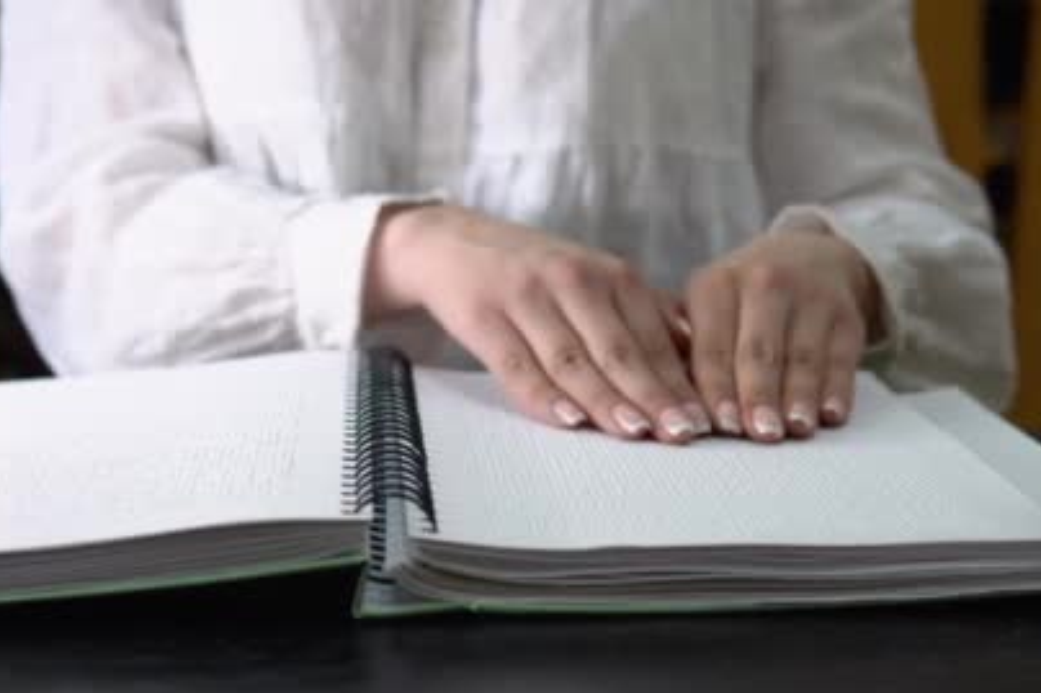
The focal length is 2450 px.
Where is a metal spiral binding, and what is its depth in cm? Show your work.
Location: (385, 446)
Opposite edges: (377, 575), (382, 349)
Apparent size = sqrt((382 - 377)^2 + (575 - 349)^2) = 226 px
Real size ≈ 9.7 cm
Depth = focal length * real size / apparent size = 2450 * 9.7 / 226 = 105.2 cm
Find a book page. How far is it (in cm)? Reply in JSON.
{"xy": [60, 467], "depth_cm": 103.4}
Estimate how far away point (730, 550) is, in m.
0.956
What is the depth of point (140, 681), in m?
0.909
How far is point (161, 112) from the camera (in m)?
1.492
